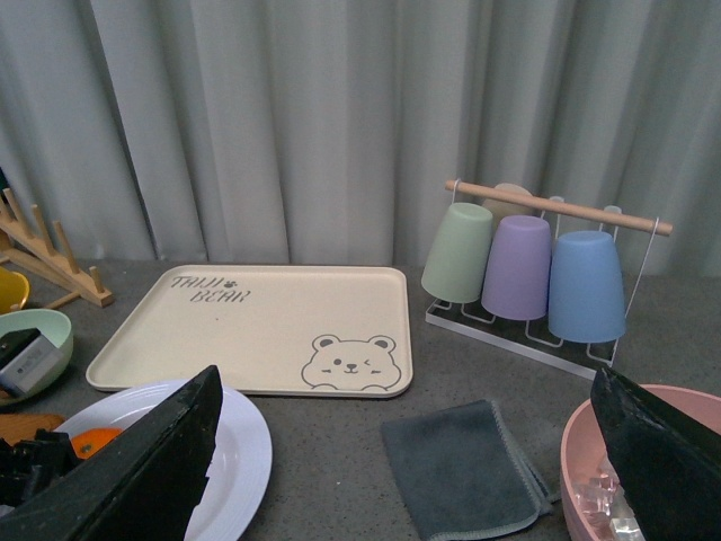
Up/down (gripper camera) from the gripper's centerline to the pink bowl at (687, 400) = Down.
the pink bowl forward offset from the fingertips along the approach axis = 0.189 metres.
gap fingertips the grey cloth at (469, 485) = 0.344 metres.
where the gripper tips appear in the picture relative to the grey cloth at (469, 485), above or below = Above.
